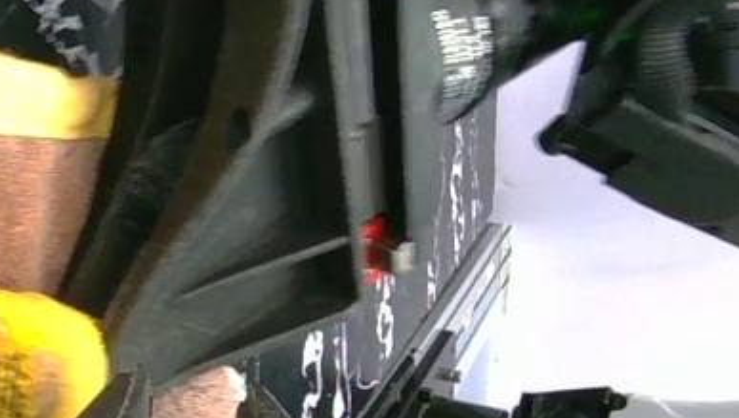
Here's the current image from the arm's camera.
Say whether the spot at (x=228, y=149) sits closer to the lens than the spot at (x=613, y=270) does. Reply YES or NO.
YES
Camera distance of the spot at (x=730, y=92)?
0.240 m
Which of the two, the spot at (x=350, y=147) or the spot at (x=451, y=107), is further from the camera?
The spot at (x=451, y=107)
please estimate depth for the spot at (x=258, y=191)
0.198 m
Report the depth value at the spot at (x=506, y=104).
0.761 m
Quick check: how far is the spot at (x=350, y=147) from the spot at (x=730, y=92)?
0.107 m
